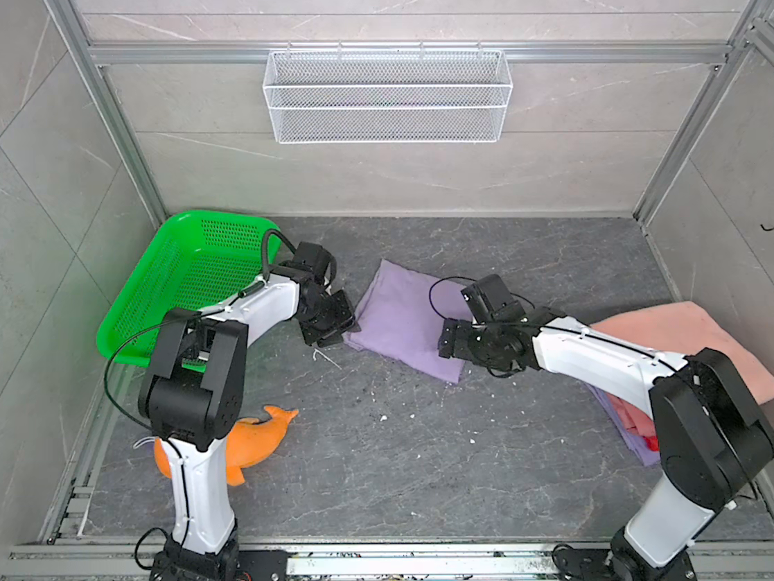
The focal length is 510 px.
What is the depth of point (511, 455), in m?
0.871
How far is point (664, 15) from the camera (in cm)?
90.1
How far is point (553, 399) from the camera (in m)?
0.936
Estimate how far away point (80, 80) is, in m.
0.948
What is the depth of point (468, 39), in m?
0.928
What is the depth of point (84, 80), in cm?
95.1
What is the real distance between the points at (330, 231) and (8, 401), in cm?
68.7
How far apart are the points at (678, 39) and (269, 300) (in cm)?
87.7
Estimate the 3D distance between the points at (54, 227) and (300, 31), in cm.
55.2
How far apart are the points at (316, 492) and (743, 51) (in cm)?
108.2
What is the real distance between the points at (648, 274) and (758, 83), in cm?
42.1
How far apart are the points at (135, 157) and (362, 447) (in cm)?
77.3
